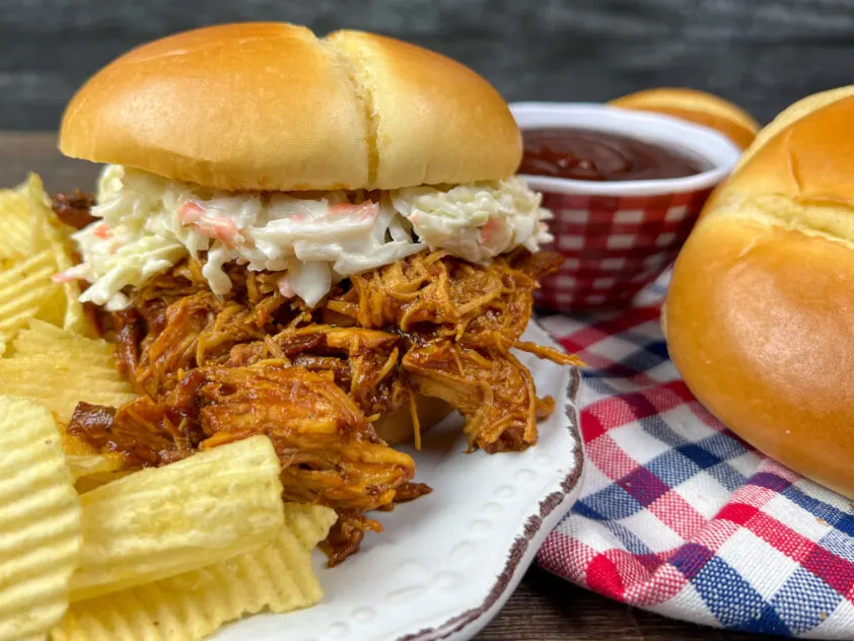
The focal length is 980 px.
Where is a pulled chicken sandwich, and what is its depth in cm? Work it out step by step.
Position in the image: (304, 257)
Edge pixels: (114, 61), (524, 447)
Apparent size = sqrt((524 - 114)^2 + (447 - 61)^2) = 563 px
Actual size ≈ 12.7 cm
Depth = focal length * actual size / apparent size = 980 * 12.7 / 563 = 22.1 cm
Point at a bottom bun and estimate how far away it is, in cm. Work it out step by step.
Position in the image: (405, 425)
Edge pixels: (378, 434), (447, 403)
Apparent size = sqrt((447 - 378)^2 + (434 - 403)^2) = 76 px
Actual size ≈ 1.8 cm
Depth = focal length * actual size / apparent size = 980 * 1.8 / 76 = 23.2 cm
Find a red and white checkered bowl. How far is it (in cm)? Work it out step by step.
Position in the image: (620, 209)
Edge pixels: (566, 310), (663, 116)
Apparent size = sqrt((663 - 566)^2 + (310 - 116)^2) = 217 px
Actual size ≈ 6.5 cm
Depth = focal length * actual size / apparent size = 980 * 6.5 / 217 = 29.4 cm
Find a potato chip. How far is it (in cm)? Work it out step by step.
Position in the image: (210, 590)
Edge pixels: (52, 640), (335, 517)
Apparent size = sqrt((335 - 52)^2 + (640 - 517)^2) = 309 px
Actual size ≈ 5.8 cm
Depth = focal length * actual size / apparent size = 980 * 5.8 / 309 = 18.4 cm
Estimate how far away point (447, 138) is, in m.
0.223
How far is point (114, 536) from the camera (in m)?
0.183
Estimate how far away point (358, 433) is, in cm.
20.2
